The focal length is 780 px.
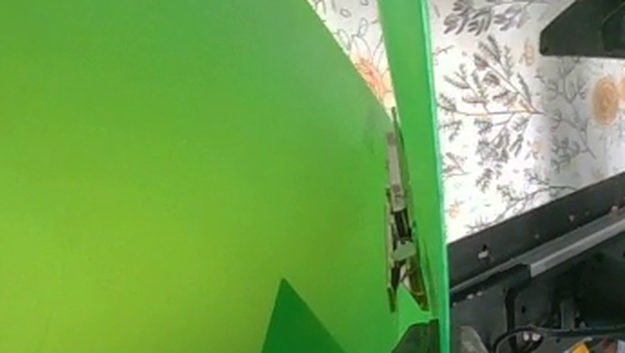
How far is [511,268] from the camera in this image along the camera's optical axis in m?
0.561

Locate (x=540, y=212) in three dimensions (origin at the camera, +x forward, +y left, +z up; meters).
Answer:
(0.584, -0.177, -0.028)

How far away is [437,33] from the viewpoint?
0.497m

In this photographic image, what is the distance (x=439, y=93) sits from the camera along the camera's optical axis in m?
0.503

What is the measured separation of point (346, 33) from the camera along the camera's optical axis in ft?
1.487

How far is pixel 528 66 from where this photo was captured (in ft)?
1.810

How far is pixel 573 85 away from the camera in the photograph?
58.9 cm

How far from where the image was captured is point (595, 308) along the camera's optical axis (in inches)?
22.76

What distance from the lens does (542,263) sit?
573mm

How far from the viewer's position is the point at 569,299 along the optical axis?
1.935 feet
